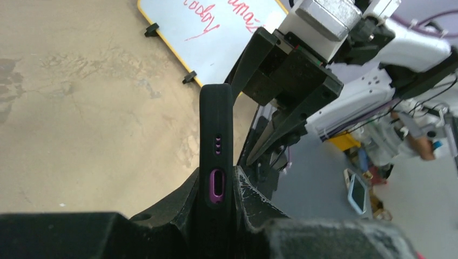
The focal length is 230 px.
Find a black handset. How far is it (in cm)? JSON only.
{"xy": [214, 202], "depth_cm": 8.5}
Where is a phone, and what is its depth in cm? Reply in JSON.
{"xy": [358, 187], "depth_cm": 85.4}
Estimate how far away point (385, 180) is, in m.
2.568
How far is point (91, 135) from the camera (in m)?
0.381
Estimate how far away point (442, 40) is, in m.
0.394
